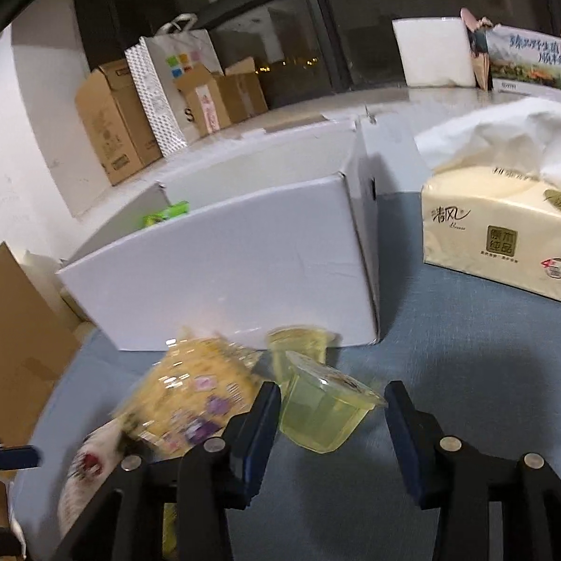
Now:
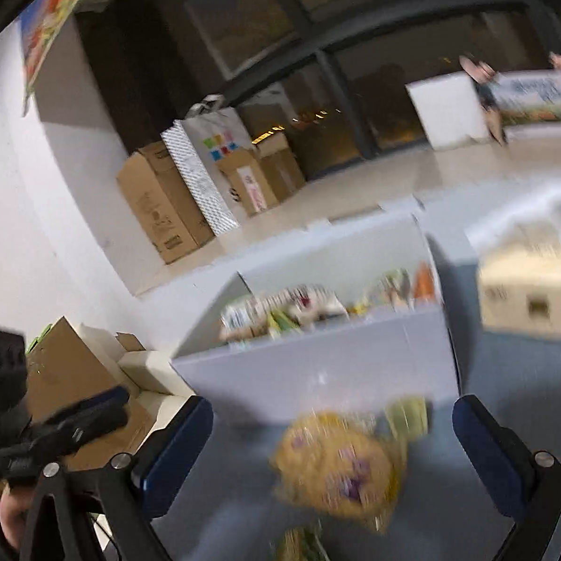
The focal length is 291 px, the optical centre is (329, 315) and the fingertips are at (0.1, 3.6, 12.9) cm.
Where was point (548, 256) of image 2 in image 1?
[521, 181]
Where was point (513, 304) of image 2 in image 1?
[467, 231]
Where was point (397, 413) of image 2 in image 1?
[283, 348]
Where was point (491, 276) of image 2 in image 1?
[441, 192]
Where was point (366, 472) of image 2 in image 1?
[221, 412]
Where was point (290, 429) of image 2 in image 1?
[166, 355]
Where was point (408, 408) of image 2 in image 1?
[299, 343]
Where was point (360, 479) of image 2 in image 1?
[211, 420]
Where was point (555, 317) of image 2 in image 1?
[522, 257]
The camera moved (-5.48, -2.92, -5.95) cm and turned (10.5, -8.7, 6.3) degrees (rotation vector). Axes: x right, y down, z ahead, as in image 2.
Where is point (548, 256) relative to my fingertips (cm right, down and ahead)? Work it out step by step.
In image 1: (521, 181)
Lens distortion: too large to triangulate
Estimated depth ~ 21.6 cm
Right of the camera ~ 21.0 cm
Down from the camera ~ -5.6 cm
From the fingertips = (right, down, depth) - fingertips = (21.0, -5.6, 21.6) - (0.1, 3.6, 12.9) = (20.9, -9.2, 8.7) cm
Is that point where the fingertips would close? no
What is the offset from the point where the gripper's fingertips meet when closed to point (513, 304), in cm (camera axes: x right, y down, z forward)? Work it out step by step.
In image 1: (467, 231)
Lens distortion: too large to triangulate
Estimated depth ~ 24.5 cm
Right of the camera ~ 18.2 cm
Down from the camera ~ -1.1 cm
From the fingertips = (right, down, depth) - fingertips = (18.2, -1.1, 24.5) - (0.1, 3.6, 12.9) = (18.1, -4.7, 11.6) cm
Is that point where the fingertips would close? no
